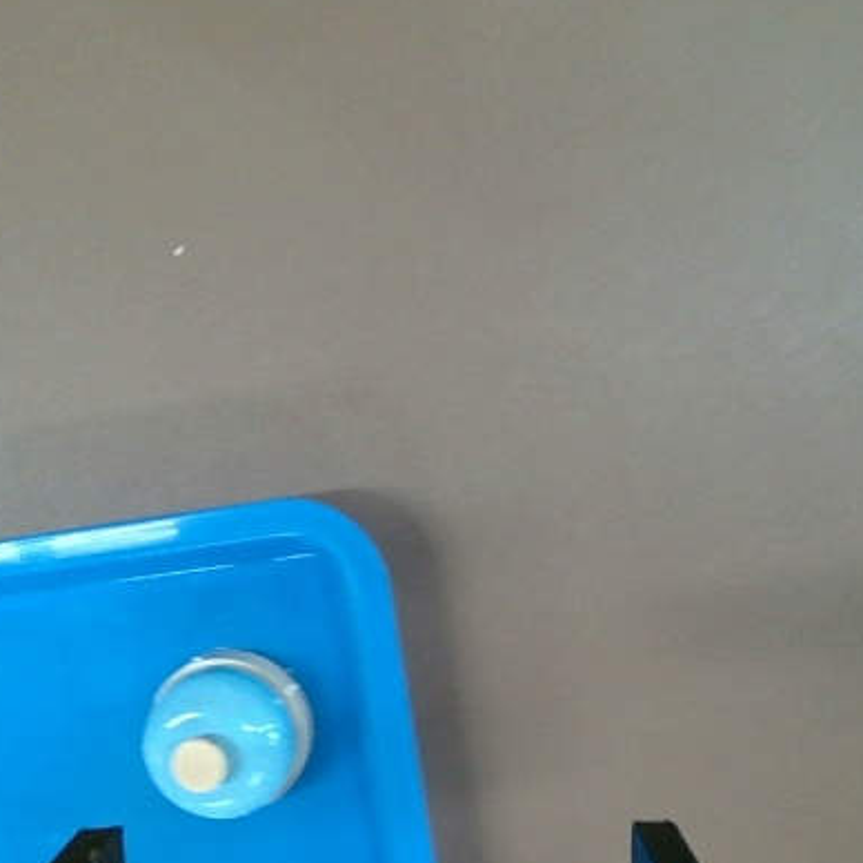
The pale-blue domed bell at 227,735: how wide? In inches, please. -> Probably around 2.5 inches.
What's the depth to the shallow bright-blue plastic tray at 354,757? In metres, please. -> Estimated at 0.350 metres.
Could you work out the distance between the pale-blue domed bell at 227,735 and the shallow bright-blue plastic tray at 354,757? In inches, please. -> Somewhere around 2.3 inches.
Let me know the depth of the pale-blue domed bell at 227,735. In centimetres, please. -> 31.6 centimetres or so.
